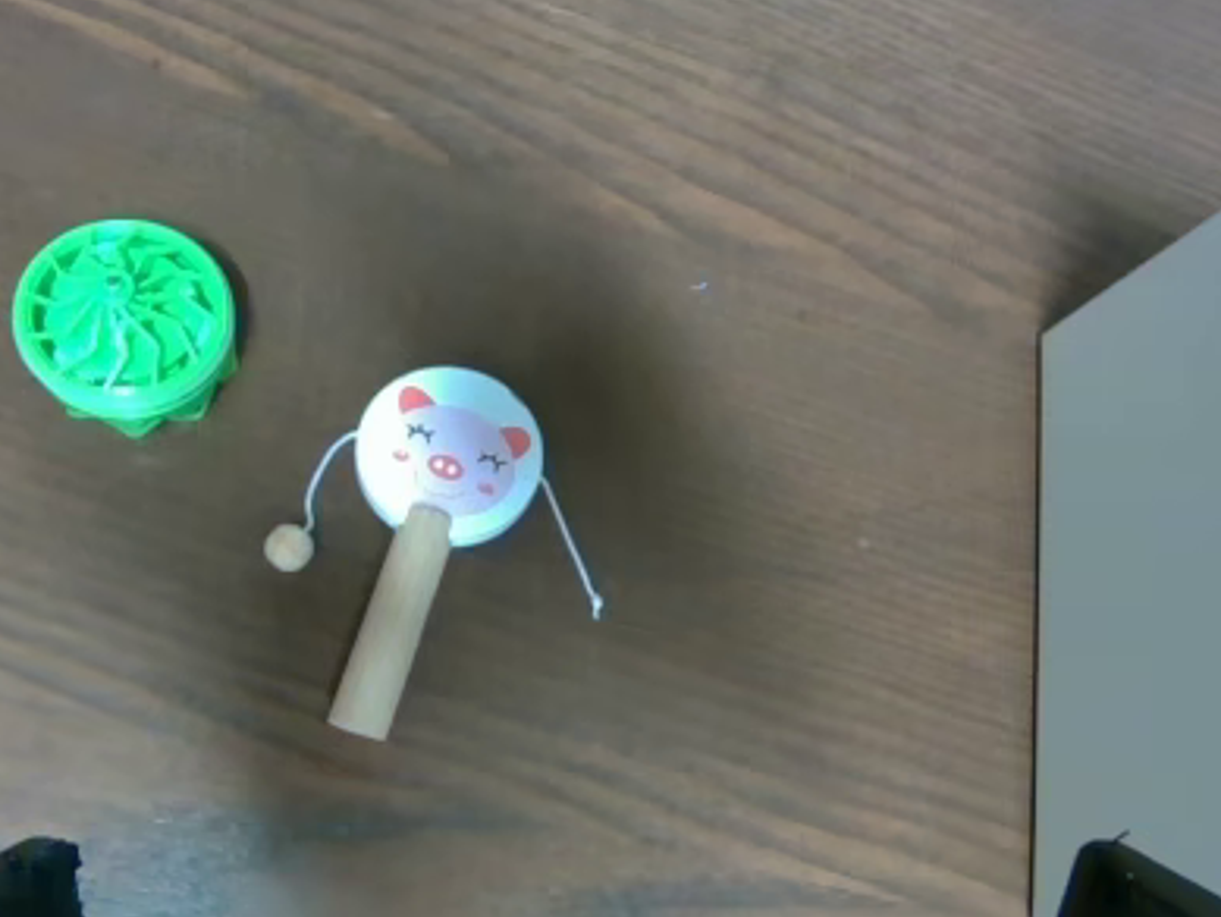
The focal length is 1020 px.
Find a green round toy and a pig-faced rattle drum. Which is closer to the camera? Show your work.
Green round toy: at (120, 299), depth ≈ 24.7 cm
Pig-faced rattle drum: at (447, 438), depth ≈ 27.2 cm
Depths: 24.7 < 27.2
Closer: green round toy
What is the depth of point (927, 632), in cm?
29.8
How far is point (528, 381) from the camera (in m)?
0.294
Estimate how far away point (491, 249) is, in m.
0.302
